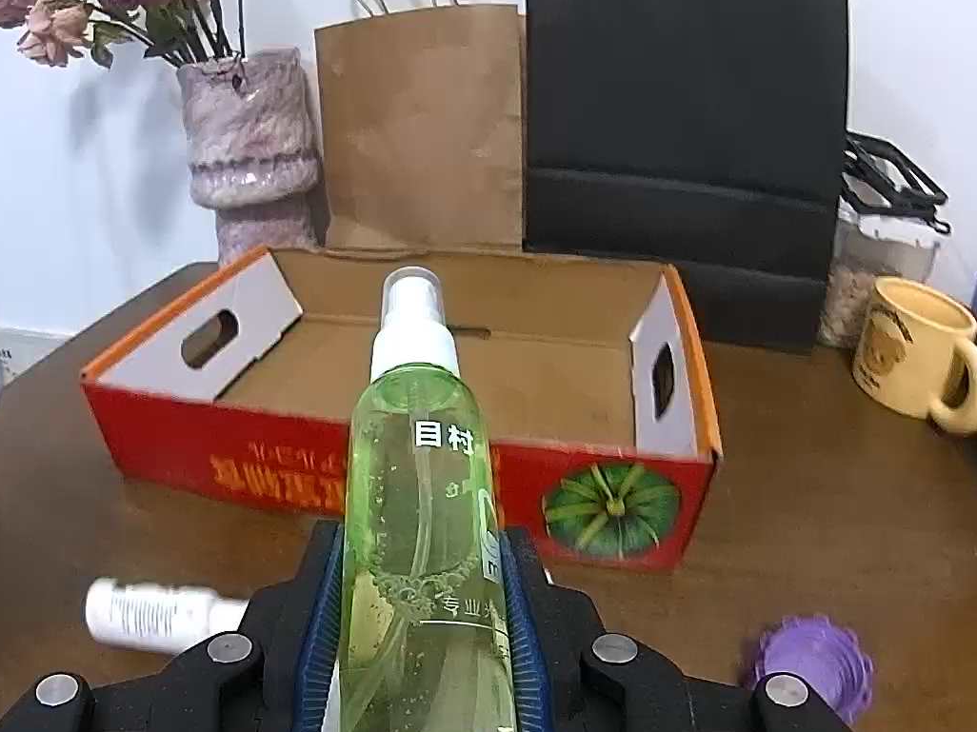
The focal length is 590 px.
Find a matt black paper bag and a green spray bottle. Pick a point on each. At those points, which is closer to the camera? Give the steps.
Matt black paper bag: at (687, 84), depth ≈ 35.3 cm
Green spray bottle: at (428, 698), depth ≈ 7.9 cm
Compare the depths: 7.9 < 35.3
Closer to the camera: green spray bottle
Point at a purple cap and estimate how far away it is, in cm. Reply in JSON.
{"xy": [819, 651], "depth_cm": 17.4}
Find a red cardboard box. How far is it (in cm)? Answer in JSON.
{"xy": [608, 333], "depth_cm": 42.6}
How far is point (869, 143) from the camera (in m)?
0.368
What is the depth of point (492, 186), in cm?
47.8
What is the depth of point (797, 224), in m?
0.367
